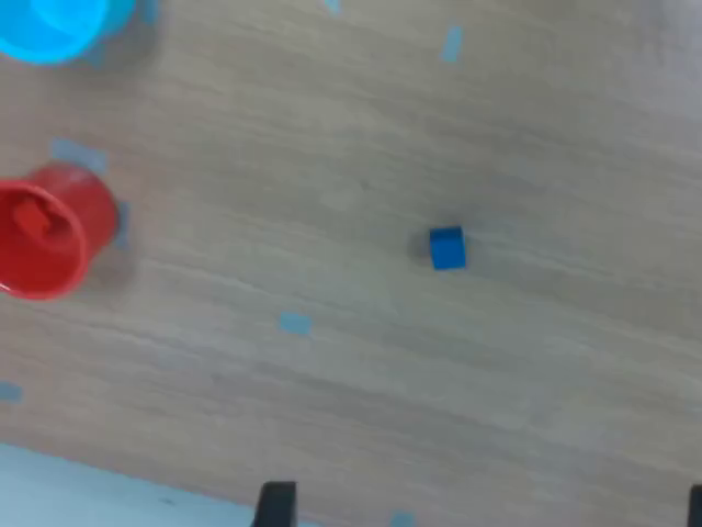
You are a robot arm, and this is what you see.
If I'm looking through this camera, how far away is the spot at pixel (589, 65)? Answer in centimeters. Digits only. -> 47.0
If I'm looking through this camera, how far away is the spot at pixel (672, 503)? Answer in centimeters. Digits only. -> 61.7
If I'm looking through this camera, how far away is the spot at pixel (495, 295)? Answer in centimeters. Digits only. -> 54.7
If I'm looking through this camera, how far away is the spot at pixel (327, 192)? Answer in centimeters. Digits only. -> 52.4
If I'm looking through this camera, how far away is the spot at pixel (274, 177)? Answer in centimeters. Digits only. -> 52.2
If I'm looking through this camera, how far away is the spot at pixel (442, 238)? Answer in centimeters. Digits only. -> 50.7
